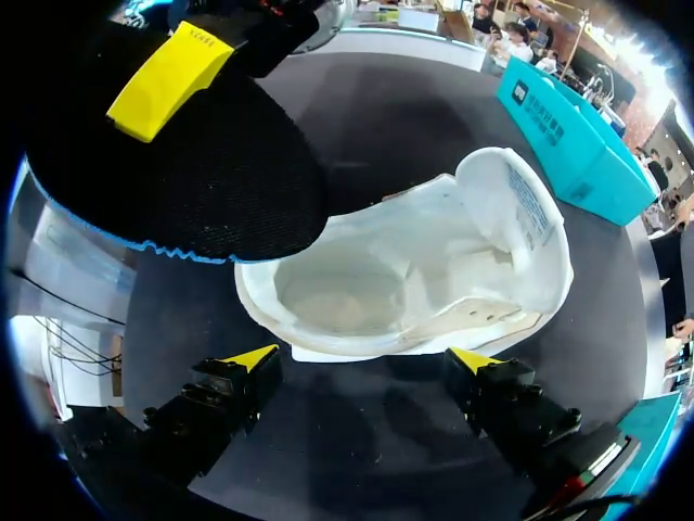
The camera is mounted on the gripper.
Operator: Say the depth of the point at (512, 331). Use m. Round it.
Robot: About 0.15 m.
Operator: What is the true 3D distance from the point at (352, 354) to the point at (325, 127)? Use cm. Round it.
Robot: Just about 33 cm.
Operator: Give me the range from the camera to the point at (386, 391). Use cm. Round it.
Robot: 18 cm from the camera.
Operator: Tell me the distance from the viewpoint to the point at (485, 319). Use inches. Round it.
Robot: I'd estimate 4 in.
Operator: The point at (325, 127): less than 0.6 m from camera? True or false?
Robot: true
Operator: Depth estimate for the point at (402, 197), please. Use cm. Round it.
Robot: I'd estimate 12 cm.
